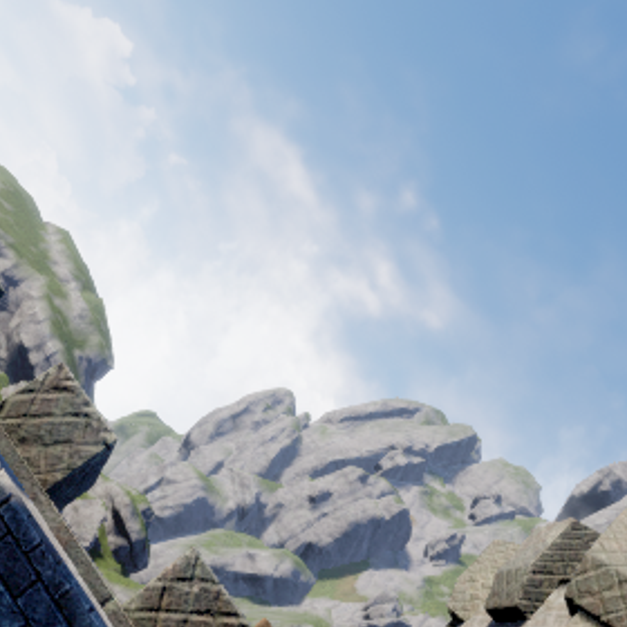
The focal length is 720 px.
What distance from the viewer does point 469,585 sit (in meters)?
14.8

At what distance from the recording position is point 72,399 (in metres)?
9.60

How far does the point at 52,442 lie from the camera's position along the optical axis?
30.7 ft

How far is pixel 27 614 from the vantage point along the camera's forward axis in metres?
4.78

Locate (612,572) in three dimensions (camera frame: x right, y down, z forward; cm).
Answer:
(399, 339, 1000)

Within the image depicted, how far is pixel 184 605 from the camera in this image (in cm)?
893

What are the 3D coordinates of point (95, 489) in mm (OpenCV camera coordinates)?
(-21996, 17217, 73910)

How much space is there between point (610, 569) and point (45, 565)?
7891 millimetres

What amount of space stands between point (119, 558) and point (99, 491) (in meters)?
6.92

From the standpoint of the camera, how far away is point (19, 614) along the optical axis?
4.77 meters

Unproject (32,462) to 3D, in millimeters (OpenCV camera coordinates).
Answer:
(-3547, 1821, 9222)

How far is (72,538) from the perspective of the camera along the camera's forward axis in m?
8.69

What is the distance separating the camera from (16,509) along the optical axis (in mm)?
5000

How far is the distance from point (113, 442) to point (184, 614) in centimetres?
227

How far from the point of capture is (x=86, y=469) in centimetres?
952
